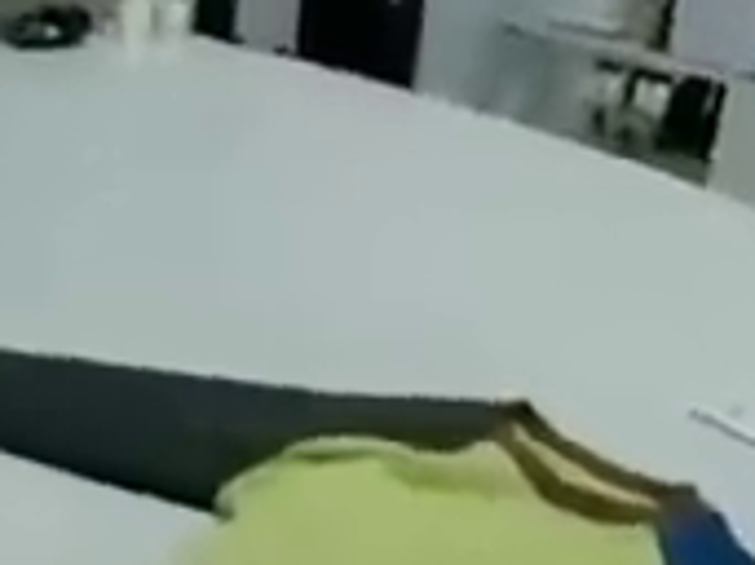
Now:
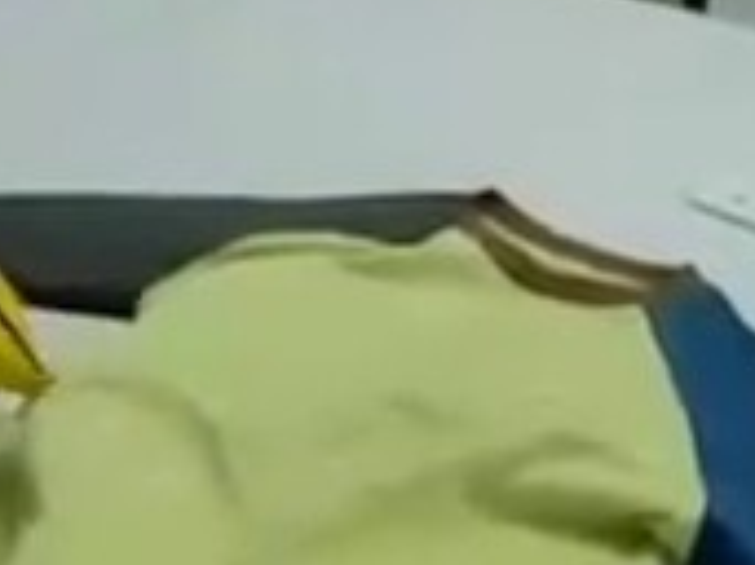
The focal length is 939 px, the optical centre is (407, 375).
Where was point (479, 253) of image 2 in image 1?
[511, 467]
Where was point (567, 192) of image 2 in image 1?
[582, 398]
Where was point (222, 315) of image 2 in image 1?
[299, 524]
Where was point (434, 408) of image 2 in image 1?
out of view
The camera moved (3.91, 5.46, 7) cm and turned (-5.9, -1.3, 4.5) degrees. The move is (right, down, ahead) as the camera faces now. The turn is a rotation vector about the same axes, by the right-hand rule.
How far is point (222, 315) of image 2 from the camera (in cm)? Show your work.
Same point in image 1: (299, 524)
Lens distortion: small
Without the rotation = (299, 524) rotated by (5.9, 1.3, -4.5) degrees = (330, 433)
Shift in y = 433 − 315 = 118 px
Pixels from centre = 433 − 375 = 58 px
Depth = (focal length × move down − pixels from centre × move ahead) / shift = (939 × 5.46 − 58 × 7) / 118 = (5126.94 − 406) / 118 = 4720.94 / 118 = 40.0 cm
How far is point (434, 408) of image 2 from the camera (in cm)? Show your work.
Same point in image 1: out of view, so can't triangulate
Depth by eye ≈ 36.7 cm
